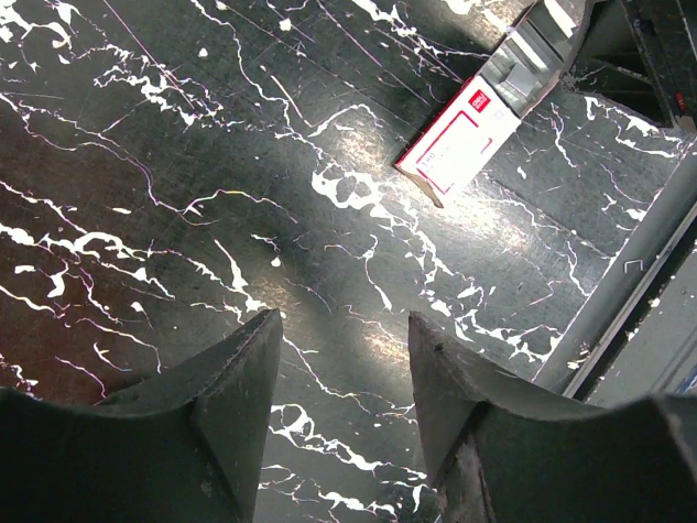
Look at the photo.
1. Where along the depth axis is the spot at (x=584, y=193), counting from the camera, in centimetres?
Roughly 27.7 cm.
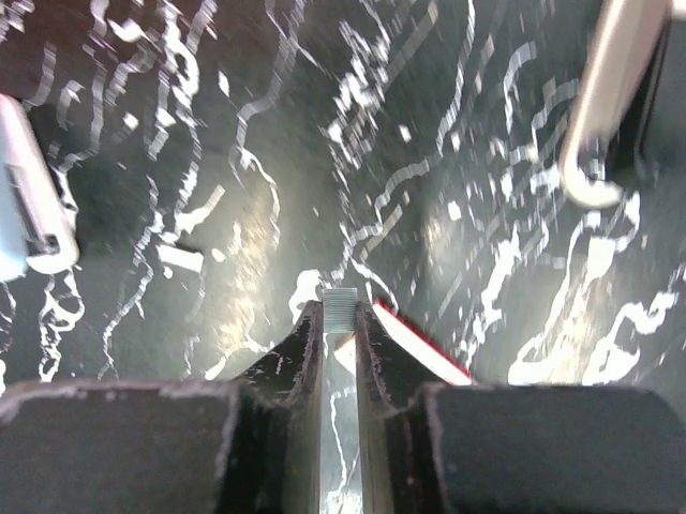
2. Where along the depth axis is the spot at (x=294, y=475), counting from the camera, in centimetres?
Roughly 6.0 cm.
